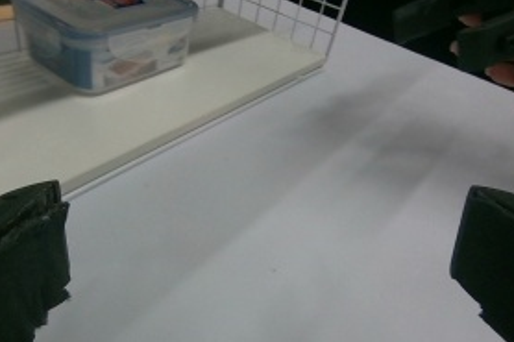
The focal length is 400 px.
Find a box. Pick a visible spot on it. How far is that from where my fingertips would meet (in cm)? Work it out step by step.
Where the fingertips would meet: pixel (256, 211), depth ≈ 11.4 cm
Box: pixel (104, 30), depth ≈ 26.8 cm
Forward = object depth - fingertip depth = 26.8 - 11.4 = 15.4 cm
Right of the fingertips ≈ -8.8 cm
Down from the fingertips ≈ -11.1 cm
Straight-line distance = sqrt(forward^2 + right^2 + down^2) = sqrt(15.4^2 + (-8.8)^2 + (-11.1)^2) = 20.9 cm
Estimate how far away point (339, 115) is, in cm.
36.9
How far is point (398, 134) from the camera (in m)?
0.361
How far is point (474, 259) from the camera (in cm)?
8.5
